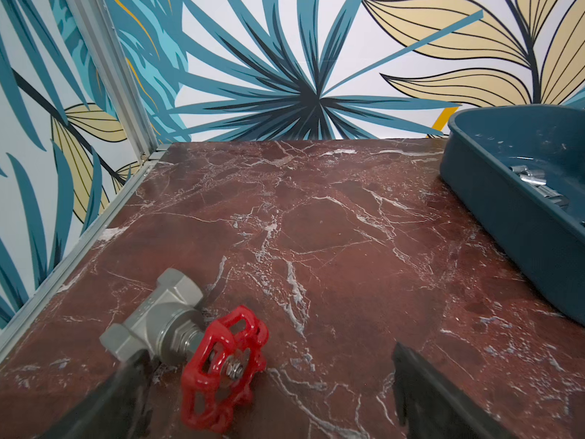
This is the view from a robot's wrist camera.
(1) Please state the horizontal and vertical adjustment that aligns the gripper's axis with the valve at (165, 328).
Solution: left by 68 millimetres, then down by 40 millimetres
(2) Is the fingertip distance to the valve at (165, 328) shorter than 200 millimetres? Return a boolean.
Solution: true
